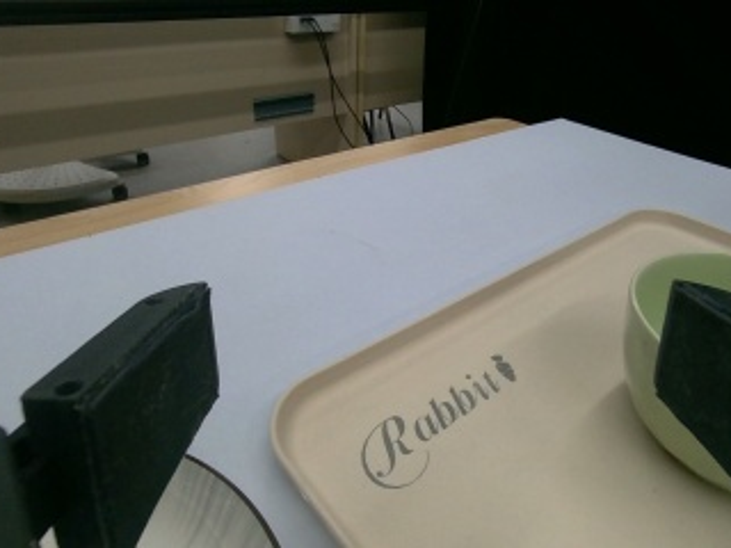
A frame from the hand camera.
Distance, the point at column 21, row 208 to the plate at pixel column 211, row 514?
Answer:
About 68.5 in.
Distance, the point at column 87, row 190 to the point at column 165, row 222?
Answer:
About 55.6 in.
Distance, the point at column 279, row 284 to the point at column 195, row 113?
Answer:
About 46.0 in.
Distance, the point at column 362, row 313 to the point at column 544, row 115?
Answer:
About 40.0 in.
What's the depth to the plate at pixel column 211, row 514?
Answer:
Somewhere near 6.7 in.
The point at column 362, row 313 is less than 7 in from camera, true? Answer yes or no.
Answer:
no
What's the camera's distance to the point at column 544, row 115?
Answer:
The point at column 544, row 115 sits about 44.8 in away.
